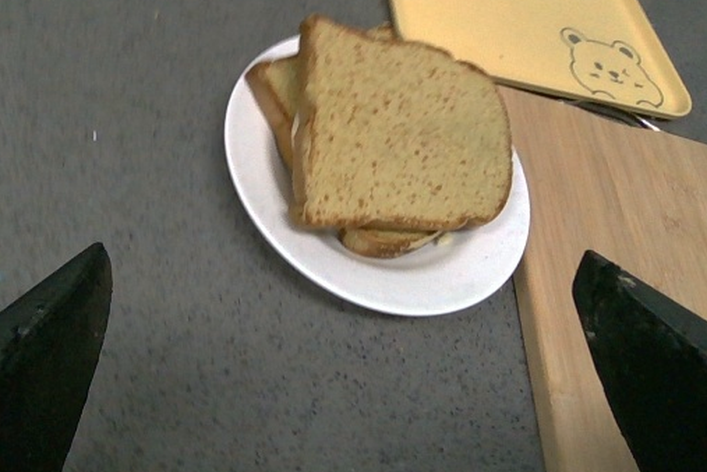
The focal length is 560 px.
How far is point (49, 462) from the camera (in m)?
0.081
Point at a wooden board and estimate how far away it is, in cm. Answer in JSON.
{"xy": [637, 196], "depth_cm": 42.2}
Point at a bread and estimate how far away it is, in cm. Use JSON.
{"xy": [402, 147], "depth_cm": 30.9}
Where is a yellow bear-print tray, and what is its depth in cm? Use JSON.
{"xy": [554, 24], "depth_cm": 55.7}
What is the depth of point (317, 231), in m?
0.310
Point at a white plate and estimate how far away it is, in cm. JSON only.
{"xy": [445, 277], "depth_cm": 31.2}
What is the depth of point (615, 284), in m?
0.089
